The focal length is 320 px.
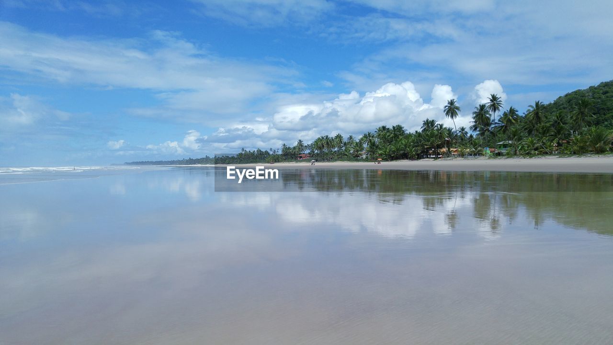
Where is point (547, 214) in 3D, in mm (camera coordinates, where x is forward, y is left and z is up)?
(8023, -6039, -1061)

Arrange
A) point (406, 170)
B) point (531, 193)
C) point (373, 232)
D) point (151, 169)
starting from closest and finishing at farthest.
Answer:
point (373, 232) → point (531, 193) → point (406, 170) → point (151, 169)

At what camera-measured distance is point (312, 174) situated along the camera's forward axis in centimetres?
3691

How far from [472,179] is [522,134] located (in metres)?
63.2

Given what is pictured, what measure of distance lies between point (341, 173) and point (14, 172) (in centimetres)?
5262

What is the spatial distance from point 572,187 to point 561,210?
787 cm

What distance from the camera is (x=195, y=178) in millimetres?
30438

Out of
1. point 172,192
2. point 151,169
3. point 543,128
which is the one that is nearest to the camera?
point 172,192

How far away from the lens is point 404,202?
1086 cm

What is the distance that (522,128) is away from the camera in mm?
71062

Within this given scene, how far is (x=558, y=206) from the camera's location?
30.2 feet

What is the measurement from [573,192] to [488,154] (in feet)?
220

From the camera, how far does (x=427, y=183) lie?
19484 millimetres

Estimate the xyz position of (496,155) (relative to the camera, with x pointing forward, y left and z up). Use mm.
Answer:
(66125, -39193, 3410)

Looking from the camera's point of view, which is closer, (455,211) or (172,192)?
(455,211)

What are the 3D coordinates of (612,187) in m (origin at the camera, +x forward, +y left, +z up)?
(13.99, -13.38, -0.66)

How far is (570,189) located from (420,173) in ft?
64.2

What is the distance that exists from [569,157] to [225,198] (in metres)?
52.4

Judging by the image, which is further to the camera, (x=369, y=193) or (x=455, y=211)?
(x=369, y=193)

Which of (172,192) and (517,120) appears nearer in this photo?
(172,192)

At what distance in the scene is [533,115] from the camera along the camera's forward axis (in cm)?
6850

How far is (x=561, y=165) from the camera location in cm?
3678

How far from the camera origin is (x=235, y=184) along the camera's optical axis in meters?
21.1
